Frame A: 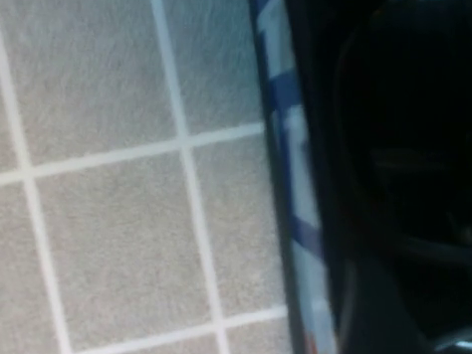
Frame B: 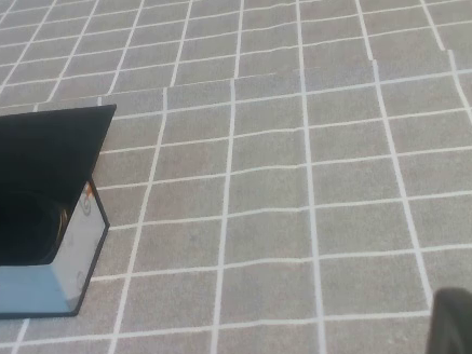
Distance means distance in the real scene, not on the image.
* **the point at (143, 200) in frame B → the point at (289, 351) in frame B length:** 14.8 centimeters
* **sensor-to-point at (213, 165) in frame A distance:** 15.8 centimeters
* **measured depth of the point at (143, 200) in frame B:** 39.6 centimeters
